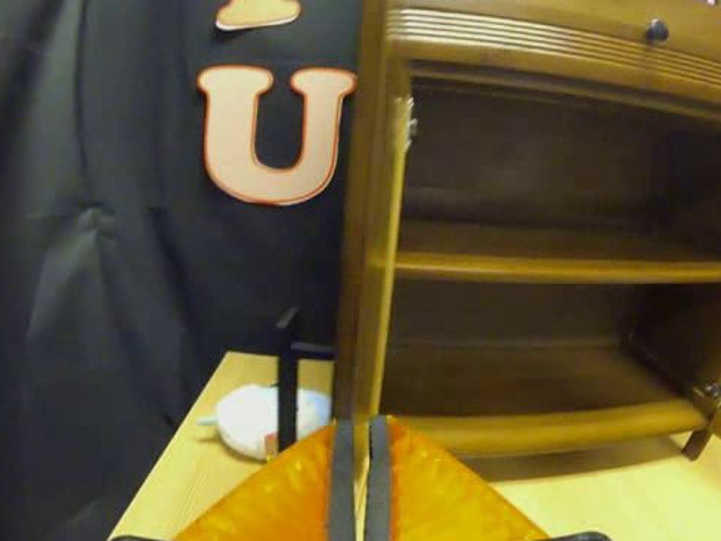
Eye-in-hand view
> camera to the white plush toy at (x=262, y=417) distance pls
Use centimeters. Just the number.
64.3
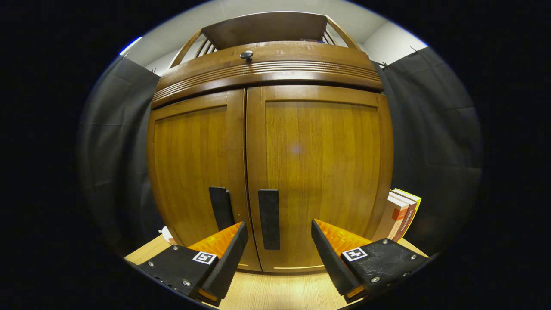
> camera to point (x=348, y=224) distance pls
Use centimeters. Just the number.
23.1
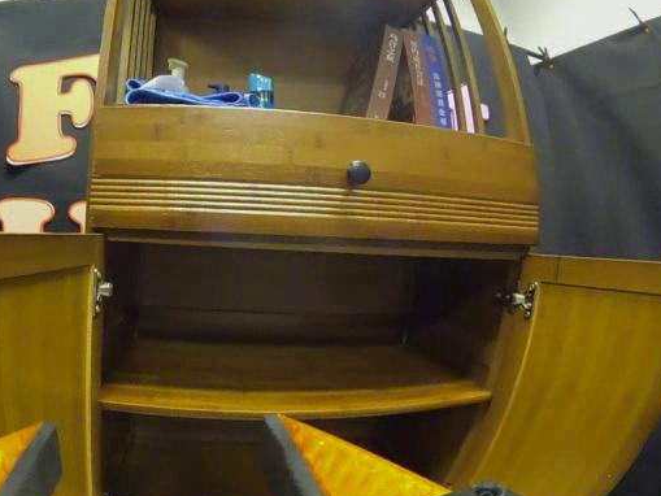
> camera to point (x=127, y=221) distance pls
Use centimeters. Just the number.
38.4
